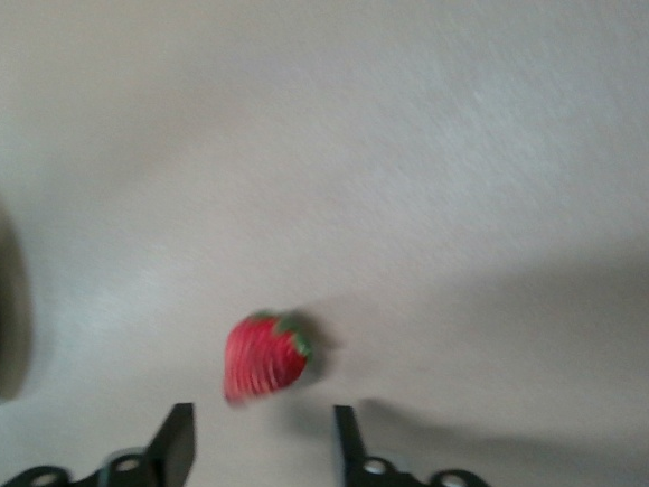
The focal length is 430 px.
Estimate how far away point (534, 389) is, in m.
0.130
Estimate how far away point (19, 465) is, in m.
0.335
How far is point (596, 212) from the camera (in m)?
0.116
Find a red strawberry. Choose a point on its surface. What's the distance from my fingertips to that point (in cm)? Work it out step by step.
Where the fingertips would meet: at (265, 428), depth ≈ 16.4 cm
Red strawberry: at (266, 349), depth ≈ 16.0 cm
Ahead = object depth − fingertip depth = 16.0 − 16.4 = -0.4 cm
Right of the fingertips ≈ 0.1 cm
Down from the fingertips ≈ -3.0 cm
Total distance = √(ahead² + right² + down²) = √((-0.4)² + 0.1² + (-3.0)²) = 3.0 cm
